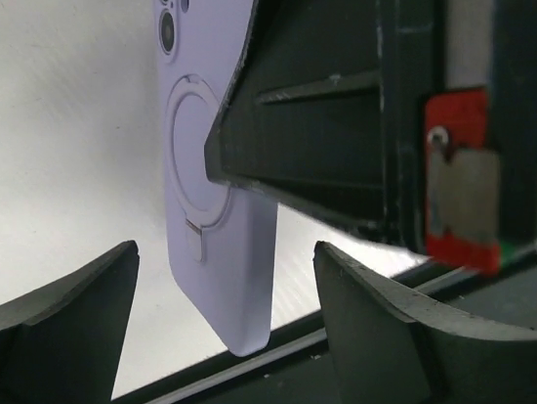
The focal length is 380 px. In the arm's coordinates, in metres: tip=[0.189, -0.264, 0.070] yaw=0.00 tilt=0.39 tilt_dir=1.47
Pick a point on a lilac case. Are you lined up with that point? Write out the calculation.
Lilac case: at (220, 226)
Where the gripper would land: (225, 249)
Gap right in the picture ~ -0.002 m
Gap up in the picture ~ 0.018 m
Picture right, in the arm's axes = (cos(yaw), sin(yaw)) = (cos(0.00), sin(0.00)) = (1.000, 0.000)
Picture up, in the arm's axes = (-sin(yaw), cos(yaw)) = (0.000, 1.000)
Move = gap right * picture right + gap up * picture up = -0.002 * (1.000, 0.000) + 0.018 * (0.000, 1.000) = (-0.002, 0.018) m
Target = tip + move = (0.189, -0.264) + (-0.002, 0.018) = (0.187, -0.246) m
Length of the move = sqrt((-0.002)**2 + 0.018**2) = 0.018 m
Lined up (within 0.02 m)? 0.018 < 0.02, so yes
